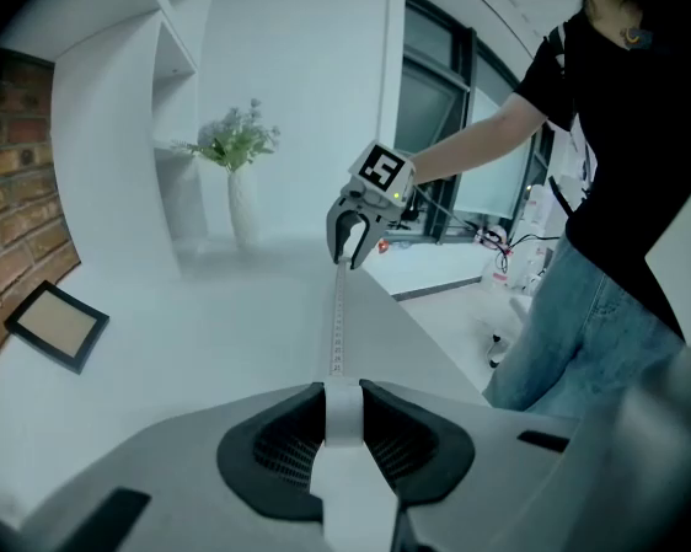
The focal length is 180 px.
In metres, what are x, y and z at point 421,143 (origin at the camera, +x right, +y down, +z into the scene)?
(0.649, -1.137, 1.368)

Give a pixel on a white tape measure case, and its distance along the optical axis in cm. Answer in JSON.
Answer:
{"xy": [342, 434], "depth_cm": 7.8}

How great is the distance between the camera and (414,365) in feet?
0.660

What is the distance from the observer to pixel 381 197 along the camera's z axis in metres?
0.273

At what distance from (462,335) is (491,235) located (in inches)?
61.81

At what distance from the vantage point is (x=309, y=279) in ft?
1.104

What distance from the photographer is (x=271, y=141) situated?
0.379 metres

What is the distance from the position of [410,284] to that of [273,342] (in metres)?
1.580

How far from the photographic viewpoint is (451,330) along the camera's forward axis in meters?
1.400

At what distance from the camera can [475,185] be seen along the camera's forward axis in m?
1.706

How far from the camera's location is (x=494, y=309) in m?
1.704

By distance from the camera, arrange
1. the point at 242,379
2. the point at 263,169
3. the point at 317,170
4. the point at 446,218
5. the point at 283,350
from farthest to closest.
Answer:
the point at 446,218 > the point at 317,170 > the point at 263,169 > the point at 283,350 > the point at 242,379

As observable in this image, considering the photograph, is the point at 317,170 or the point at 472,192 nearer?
the point at 317,170

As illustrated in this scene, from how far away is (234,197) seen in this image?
0.368 meters

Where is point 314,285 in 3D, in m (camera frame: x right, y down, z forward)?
(-0.055, 0.017, 0.321)

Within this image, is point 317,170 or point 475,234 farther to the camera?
point 475,234

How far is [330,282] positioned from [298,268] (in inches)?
3.04

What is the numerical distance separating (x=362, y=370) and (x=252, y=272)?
270 mm
